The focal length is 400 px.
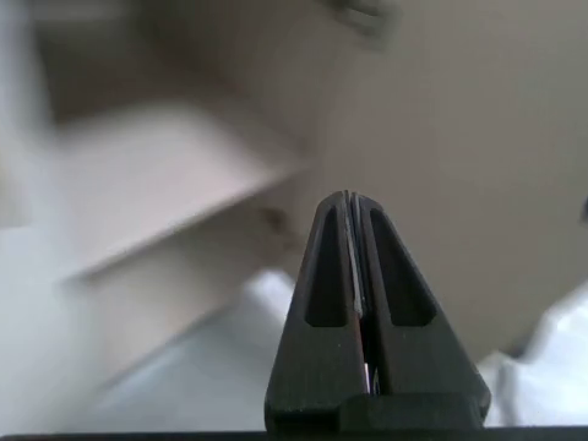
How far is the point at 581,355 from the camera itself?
90.5cm

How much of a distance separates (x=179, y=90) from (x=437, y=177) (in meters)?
0.444

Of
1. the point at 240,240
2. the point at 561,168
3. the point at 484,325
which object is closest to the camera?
the point at 561,168

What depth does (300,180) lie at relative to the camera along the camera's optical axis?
70.7 centimetres

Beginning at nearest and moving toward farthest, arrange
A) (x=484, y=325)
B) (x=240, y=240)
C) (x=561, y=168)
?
(x=561, y=168) → (x=484, y=325) → (x=240, y=240)

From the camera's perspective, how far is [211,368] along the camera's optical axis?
78.7 centimetres

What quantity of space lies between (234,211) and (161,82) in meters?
0.312

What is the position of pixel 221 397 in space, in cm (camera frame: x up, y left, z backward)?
(-33.5, 13.7, -75.9)

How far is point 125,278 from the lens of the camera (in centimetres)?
72.3

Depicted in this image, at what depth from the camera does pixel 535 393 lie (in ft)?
2.687

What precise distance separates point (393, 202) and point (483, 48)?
9.54 inches

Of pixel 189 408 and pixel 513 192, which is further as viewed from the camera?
pixel 189 408

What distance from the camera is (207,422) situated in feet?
2.358

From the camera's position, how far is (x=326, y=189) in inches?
26.21

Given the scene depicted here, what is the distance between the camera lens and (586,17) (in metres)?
0.351

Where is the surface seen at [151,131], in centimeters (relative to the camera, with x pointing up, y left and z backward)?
(12.9, 20.6, -59.3)

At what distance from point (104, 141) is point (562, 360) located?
1.042m

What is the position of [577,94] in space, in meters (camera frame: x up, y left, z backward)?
(0.126, -0.283, -0.377)

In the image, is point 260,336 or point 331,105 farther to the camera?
point 260,336

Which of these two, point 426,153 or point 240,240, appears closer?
point 426,153

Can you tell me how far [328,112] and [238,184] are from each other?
173 millimetres

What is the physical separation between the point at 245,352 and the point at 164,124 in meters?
0.482

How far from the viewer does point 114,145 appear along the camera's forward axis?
55.2 cm
